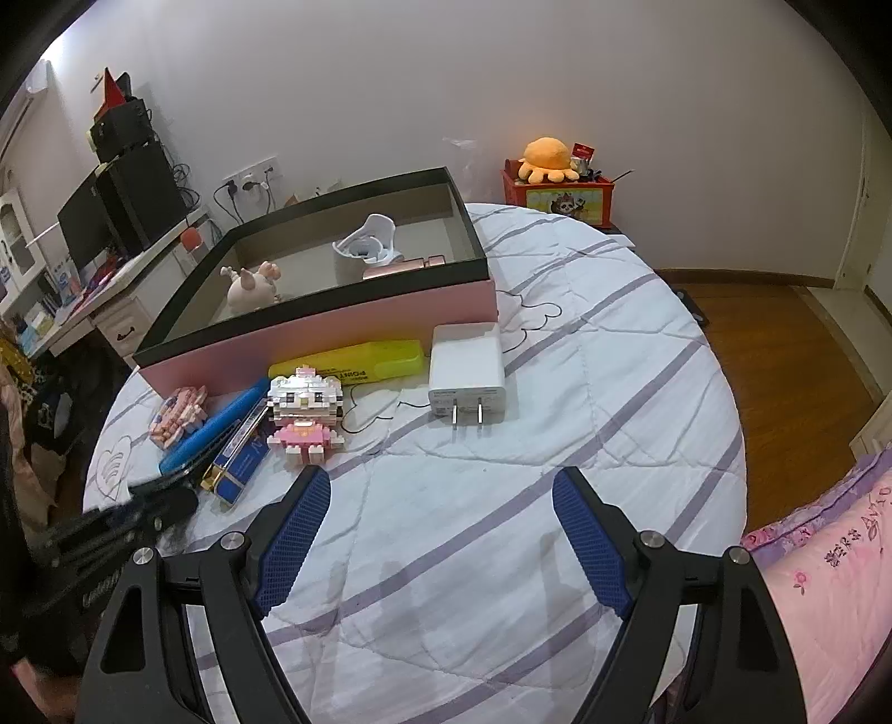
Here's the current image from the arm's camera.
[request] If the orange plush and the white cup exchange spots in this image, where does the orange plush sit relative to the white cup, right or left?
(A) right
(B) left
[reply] (B)
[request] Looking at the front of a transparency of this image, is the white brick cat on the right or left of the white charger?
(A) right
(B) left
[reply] (B)
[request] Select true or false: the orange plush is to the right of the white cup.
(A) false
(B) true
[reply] (B)
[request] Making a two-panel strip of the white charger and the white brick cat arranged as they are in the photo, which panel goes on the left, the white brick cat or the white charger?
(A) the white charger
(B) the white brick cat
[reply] (B)
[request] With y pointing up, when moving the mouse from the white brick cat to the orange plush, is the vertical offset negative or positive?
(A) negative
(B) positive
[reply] (B)
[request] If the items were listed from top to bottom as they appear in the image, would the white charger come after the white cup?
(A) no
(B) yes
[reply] (B)
